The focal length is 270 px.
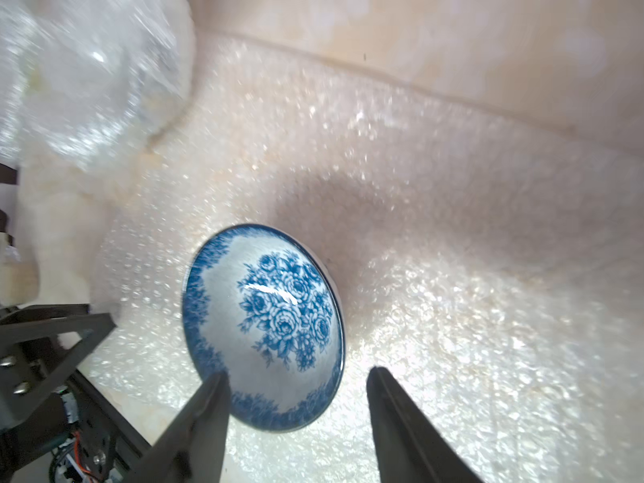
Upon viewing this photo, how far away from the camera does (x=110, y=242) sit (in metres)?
0.308

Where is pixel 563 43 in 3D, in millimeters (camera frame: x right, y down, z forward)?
(124, -96, 148)

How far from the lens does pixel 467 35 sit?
0.164 m

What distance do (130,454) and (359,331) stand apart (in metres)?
0.321

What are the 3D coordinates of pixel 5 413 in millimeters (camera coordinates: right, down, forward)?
(-226, 115, 177)

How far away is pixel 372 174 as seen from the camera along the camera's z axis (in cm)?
18.7

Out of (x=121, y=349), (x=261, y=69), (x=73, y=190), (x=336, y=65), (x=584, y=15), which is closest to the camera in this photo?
(x=584, y=15)

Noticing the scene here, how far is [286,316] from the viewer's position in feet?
0.641

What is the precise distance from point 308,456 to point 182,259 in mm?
194

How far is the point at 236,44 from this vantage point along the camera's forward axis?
8.92 inches

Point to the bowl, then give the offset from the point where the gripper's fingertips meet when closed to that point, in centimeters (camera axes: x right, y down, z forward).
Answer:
[263,322], offset (-3.7, 0.7, 10.3)

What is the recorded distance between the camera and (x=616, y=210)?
0.472 ft

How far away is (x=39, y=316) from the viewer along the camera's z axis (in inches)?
8.62

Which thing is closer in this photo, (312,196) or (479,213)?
(479,213)

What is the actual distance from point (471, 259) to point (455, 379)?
2.69 inches

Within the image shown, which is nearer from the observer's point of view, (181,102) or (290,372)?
(290,372)

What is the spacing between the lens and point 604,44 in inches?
5.62

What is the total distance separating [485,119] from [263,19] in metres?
0.185
